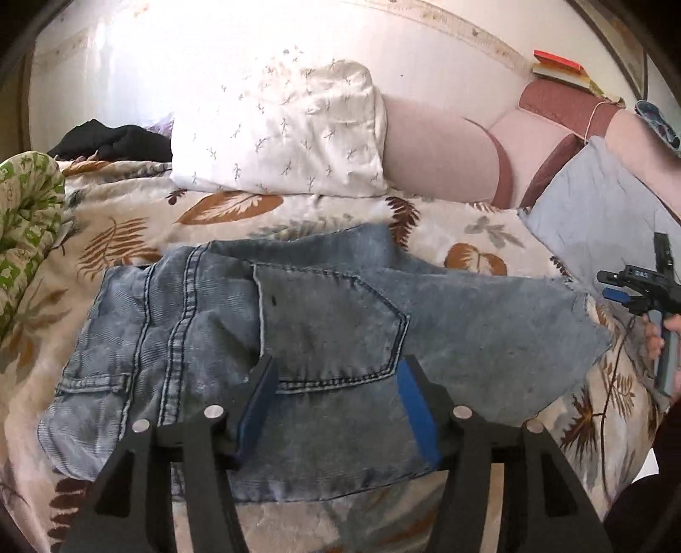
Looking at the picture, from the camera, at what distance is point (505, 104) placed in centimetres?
63.1

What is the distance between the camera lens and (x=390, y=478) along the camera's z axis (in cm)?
12.5

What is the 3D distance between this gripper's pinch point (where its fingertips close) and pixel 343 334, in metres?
0.058

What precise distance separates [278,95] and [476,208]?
19.75 inches

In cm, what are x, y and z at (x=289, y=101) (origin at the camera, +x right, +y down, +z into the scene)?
(-7.8, -31.2, 34.3)

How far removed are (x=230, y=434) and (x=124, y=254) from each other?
28.1 cm

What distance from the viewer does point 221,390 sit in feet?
0.394

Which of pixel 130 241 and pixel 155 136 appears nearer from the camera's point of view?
pixel 130 241

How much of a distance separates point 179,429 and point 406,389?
0.084m

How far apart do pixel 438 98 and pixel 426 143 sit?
0.369 m

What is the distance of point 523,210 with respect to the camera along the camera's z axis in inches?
22.78

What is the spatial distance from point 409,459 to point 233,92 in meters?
0.530

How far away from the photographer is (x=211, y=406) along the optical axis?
7.2cm

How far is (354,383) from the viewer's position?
16.8 cm

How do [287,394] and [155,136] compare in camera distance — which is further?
[155,136]

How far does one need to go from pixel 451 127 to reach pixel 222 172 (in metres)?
0.531

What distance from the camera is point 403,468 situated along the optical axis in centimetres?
12.9

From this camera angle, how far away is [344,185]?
1.329 ft

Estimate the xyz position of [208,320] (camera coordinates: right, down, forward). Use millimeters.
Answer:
(-79, 18, 147)

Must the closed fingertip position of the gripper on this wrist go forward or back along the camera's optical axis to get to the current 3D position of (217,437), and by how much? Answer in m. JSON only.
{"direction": "back", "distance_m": 0.069}

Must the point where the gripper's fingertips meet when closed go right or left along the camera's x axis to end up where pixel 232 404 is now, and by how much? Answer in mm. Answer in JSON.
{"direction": "left", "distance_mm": 33}

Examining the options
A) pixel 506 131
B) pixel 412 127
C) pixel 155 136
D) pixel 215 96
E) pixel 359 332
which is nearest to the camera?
pixel 359 332

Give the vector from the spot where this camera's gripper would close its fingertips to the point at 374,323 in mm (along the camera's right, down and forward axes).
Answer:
(31, -9, 75)

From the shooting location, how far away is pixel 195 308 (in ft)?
0.508

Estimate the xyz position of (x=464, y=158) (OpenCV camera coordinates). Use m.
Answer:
(0.312, -0.323, 0.519)

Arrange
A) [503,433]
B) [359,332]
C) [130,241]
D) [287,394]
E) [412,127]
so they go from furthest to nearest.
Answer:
1. [412,127]
2. [130,241]
3. [359,332]
4. [287,394]
5. [503,433]

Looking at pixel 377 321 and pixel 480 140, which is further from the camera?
pixel 480 140
